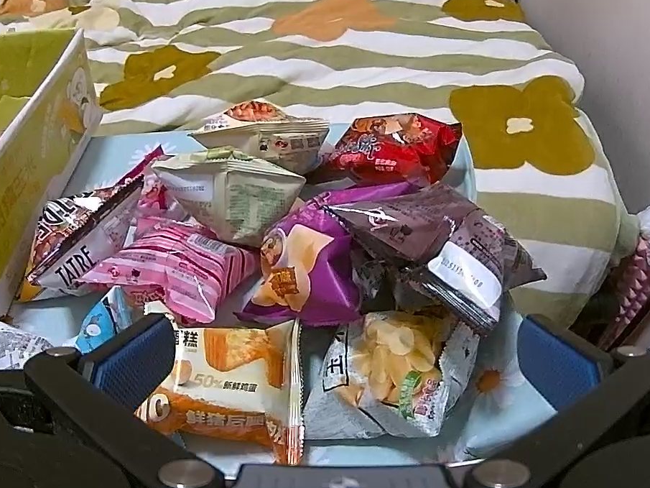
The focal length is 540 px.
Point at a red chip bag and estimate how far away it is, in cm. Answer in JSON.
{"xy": [404, 146], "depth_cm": 43.9}
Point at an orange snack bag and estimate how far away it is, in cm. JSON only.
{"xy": [232, 384], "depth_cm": 29.8}
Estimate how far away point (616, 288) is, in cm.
90.7
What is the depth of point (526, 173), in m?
0.787
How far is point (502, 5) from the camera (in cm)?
125.2
